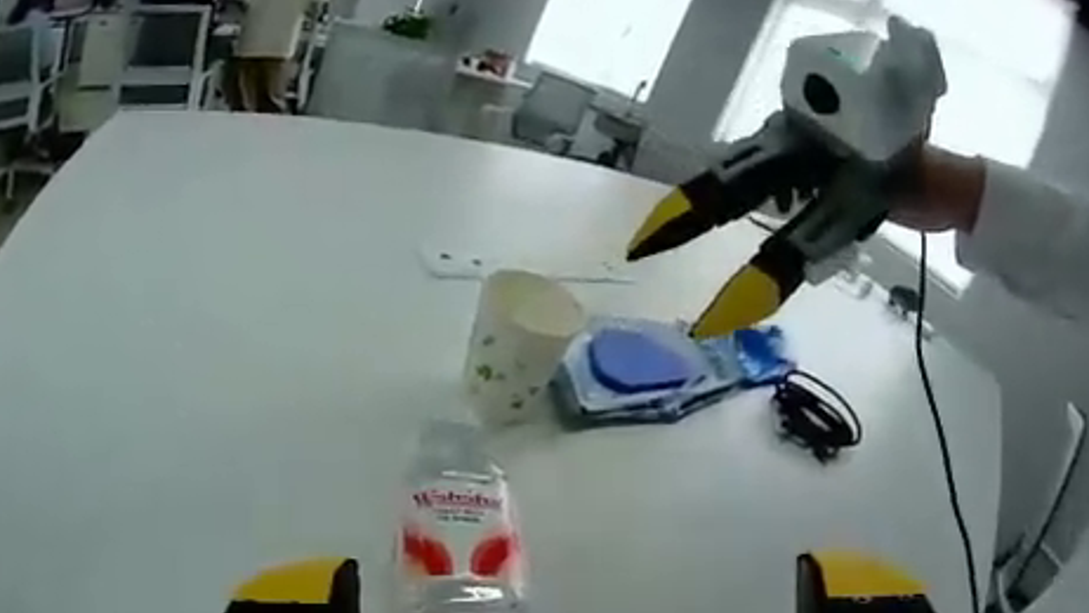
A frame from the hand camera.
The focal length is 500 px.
I'm about to grab the paper cup at [529, 319]. How wide is it? Round it.
approx. 0.05 m
Measure the paper cup at [529, 319] for me, longest side. Round it.
approx. 0.10 m
